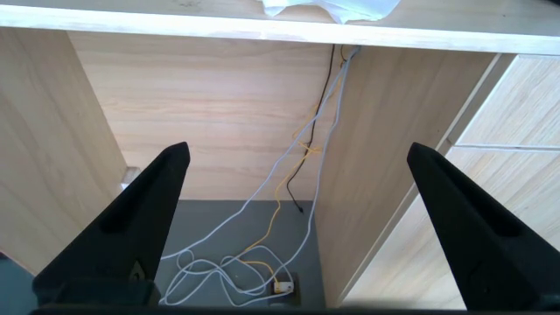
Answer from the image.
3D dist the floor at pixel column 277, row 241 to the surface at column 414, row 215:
750 millimeters.
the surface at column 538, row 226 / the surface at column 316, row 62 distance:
621 millimeters.
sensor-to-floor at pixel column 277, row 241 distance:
1183 millimeters.
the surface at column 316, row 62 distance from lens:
841 millimeters.
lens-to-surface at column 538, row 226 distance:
539 millimeters.
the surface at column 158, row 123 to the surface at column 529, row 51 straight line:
960 millimeters.
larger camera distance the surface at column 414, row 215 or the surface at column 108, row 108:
The surface at column 108, row 108.
